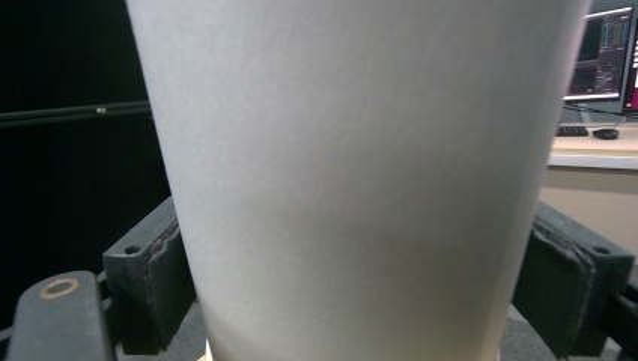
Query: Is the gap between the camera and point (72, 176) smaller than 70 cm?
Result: No
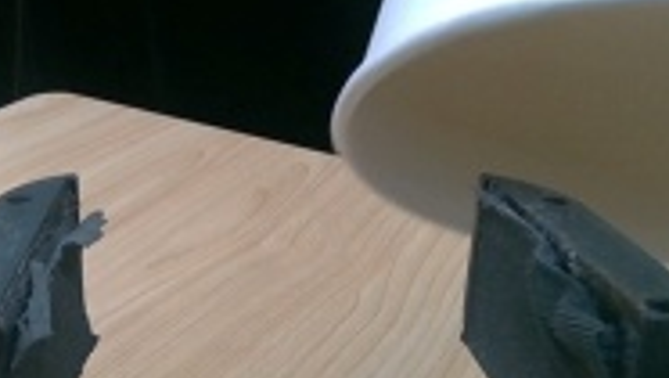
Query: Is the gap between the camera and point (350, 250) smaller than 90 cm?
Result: Yes
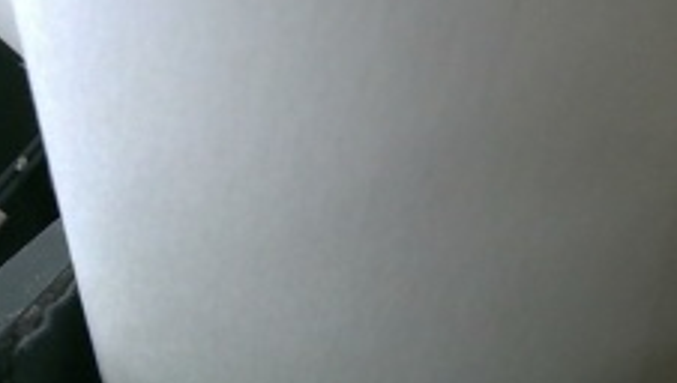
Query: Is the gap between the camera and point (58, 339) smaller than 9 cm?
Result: Yes
